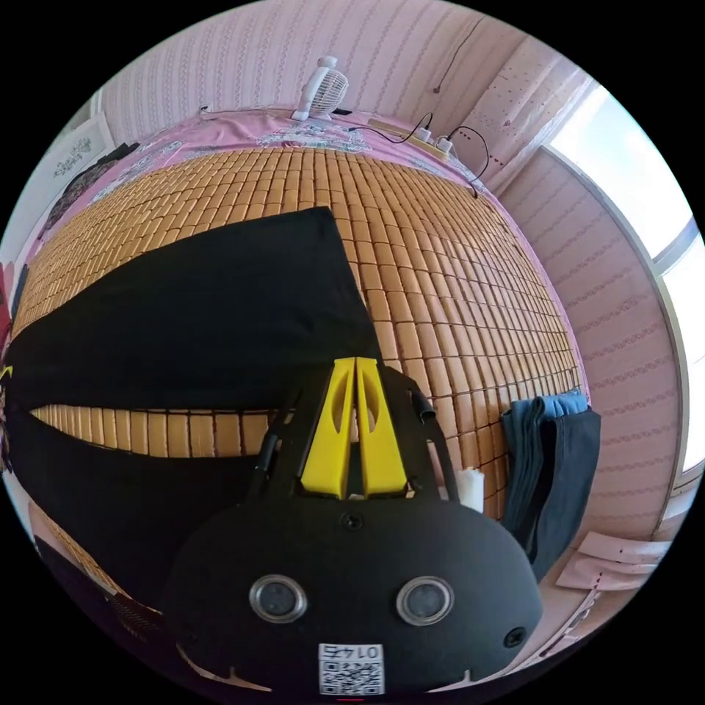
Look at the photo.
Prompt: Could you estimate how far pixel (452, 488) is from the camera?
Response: 56 mm

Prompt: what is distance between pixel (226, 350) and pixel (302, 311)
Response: 81 mm

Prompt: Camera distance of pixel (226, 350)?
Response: 165 mm

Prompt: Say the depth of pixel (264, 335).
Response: 177 mm

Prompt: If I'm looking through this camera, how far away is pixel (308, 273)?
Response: 209 mm

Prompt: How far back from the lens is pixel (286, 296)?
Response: 195 mm

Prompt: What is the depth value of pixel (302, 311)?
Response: 194 mm

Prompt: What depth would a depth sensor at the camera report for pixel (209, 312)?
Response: 171 mm

